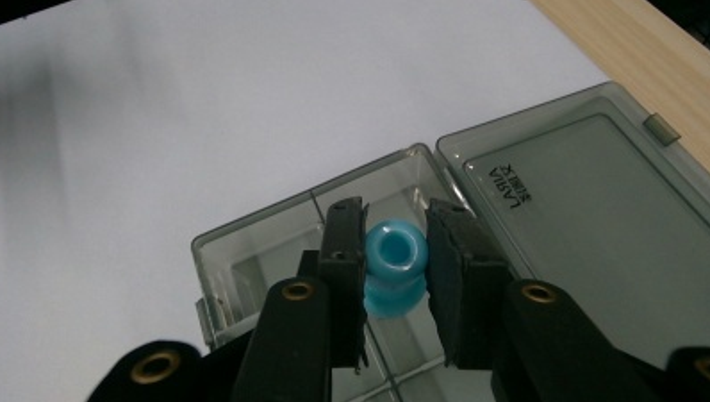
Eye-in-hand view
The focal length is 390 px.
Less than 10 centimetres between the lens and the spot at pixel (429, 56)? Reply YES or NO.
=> NO
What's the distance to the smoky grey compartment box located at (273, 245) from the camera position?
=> The depth is 22.8 centimetres.
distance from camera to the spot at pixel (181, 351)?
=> Estimated at 6.1 centimetres.
